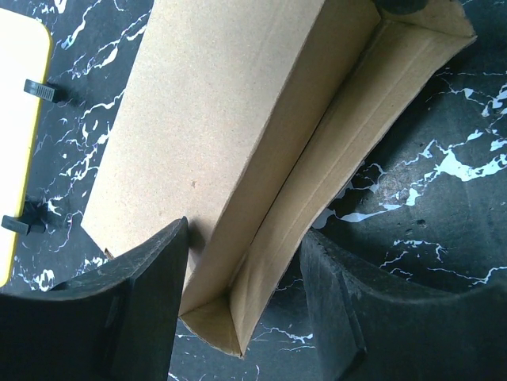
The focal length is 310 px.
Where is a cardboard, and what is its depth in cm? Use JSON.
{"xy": [215, 143], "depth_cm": 13.7}
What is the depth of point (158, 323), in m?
0.10
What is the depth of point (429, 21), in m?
0.12
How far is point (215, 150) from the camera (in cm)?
13.7
